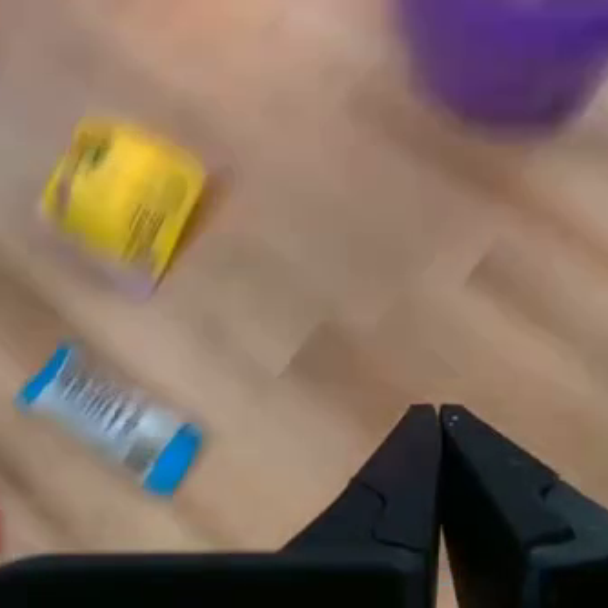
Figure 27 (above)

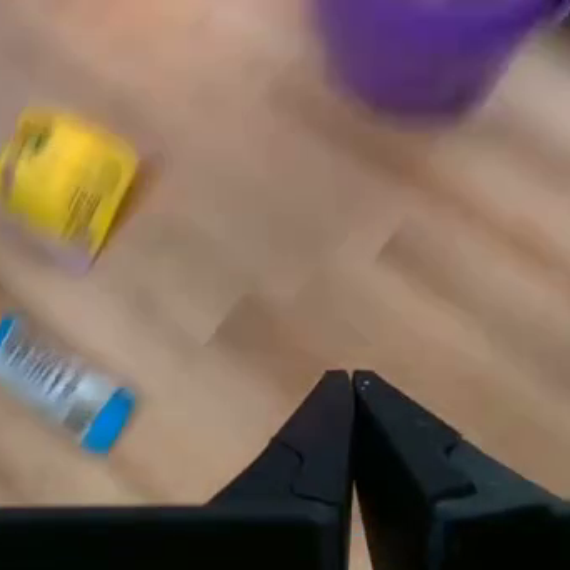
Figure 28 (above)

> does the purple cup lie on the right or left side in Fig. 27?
Right
